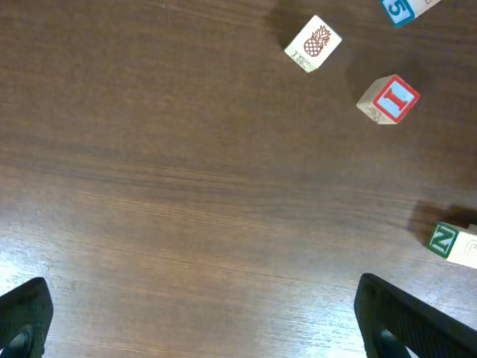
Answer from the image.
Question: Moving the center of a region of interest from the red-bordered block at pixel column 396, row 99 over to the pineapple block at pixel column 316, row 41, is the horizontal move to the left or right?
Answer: Left.

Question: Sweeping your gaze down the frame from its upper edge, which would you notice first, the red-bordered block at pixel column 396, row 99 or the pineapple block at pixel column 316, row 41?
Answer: The pineapple block.

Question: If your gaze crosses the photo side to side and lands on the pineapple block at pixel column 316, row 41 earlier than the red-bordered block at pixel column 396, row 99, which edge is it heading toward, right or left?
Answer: Right.

